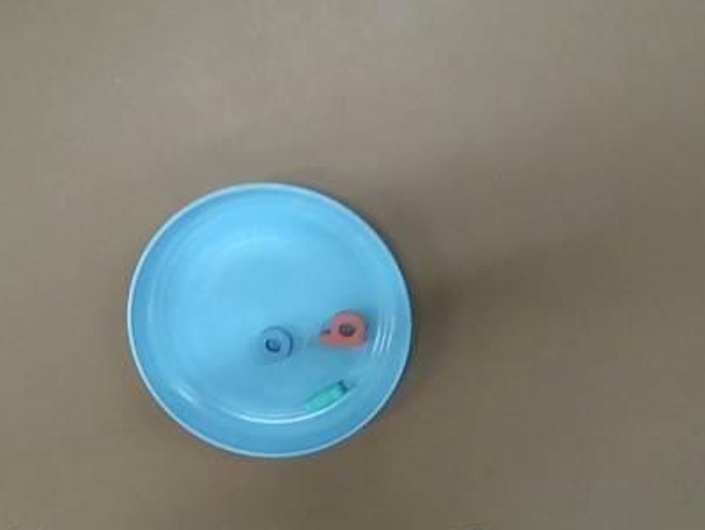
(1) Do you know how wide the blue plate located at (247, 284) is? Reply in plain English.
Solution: Around 19.7 cm across.
